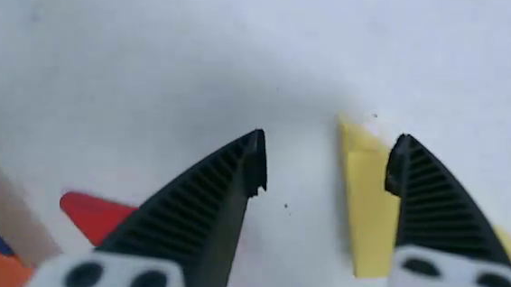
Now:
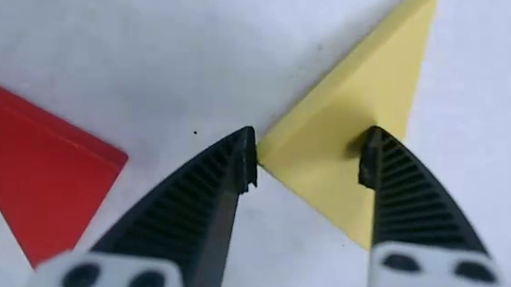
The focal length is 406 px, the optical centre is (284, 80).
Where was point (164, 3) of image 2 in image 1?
[233, 112]
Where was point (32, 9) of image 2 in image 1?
[133, 144]
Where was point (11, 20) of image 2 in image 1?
[118, 156]
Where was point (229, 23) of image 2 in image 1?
[289, 114]
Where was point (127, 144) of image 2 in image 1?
hidden
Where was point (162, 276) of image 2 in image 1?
on the gripper
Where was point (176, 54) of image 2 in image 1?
hidden
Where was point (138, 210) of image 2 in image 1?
on the gripper
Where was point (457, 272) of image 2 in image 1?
on the gripper
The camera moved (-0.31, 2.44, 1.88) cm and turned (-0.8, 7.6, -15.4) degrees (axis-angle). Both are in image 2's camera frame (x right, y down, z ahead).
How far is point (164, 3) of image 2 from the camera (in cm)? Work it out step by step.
Match in image 1: (233, 112)
Lens distortion: small
With the camera's turn undone = (233, 112) rotated by (0.8, -7.6, 15.4) degrees = (172, 85)
Disparity in y = 85 − 3 = 82 px
Pixels from centre = 85 − 80 = 5 px
Depth = (focal length × move down − pixels from centre × move ahead) ÷ disparity = (406 × 2.44 − 5 × 1.88) ÷ 82 = (990.64 − 9.4) ÷ 82 = 981.24 ÷ 82 = 12.0 cm
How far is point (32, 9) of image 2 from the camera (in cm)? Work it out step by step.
Match in image 1: (133, 144)
Lens distortion: small
With the camera's turn undone = (133, 144) rotated by (0.8, -7.6, 15.4) degrees = (57, 90)
Disparity in y = 90 − 9 = 81 px
Pixels from centre = 90 − 80 = 10 px
Depth = (focal length × move down − pixels from centre × move ahead) ÷ disparity = (406 × 2.44 − 10 × 1.88) ÷ 81 = (990.64 − 18.8) ÷ 81 = 971.84 ÷ 81 = 12.0 cm
